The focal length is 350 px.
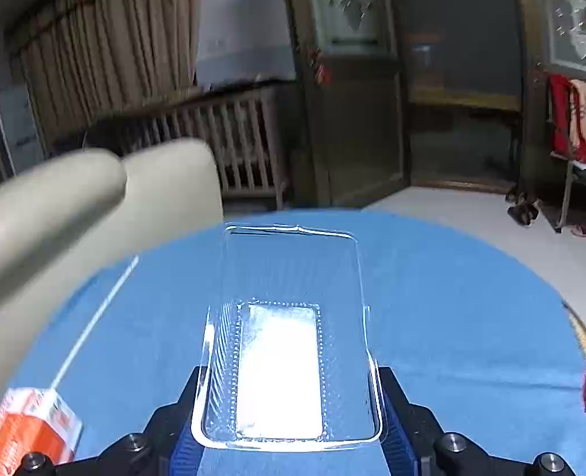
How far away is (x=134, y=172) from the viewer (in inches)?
30.14

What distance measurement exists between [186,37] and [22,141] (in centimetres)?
249.9

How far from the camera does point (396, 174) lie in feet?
8.15

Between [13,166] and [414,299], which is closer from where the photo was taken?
[414,299]

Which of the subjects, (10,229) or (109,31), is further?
(109,31)

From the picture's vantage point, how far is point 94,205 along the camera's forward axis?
623 mm

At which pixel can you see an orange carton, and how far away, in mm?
(25, 434), 233 mm

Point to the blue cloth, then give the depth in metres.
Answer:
(434,305), 0.456 metres

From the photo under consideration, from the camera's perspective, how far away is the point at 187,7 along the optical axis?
2.36 metres

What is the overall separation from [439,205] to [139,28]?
2.88 m

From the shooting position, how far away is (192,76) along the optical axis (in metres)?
2.68

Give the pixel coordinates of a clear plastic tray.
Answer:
[290,350]

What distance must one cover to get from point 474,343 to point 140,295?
53.0 cm

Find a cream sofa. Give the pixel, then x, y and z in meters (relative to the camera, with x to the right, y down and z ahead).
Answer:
[20,230], at (-0.451, -0.030, 0.460)

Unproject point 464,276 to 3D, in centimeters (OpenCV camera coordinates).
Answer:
(26.8, 5.4, 50.5)

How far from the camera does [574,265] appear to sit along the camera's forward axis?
145.0 centimetres

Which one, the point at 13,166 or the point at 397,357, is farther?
the point at 13,166

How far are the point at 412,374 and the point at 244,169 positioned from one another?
79.21 inches

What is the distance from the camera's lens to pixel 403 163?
2503mm

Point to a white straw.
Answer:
(96, 316)

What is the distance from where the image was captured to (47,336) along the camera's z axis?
1.596 feet

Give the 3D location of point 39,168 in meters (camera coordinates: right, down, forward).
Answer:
(-0.499, -0.157, 0.561)
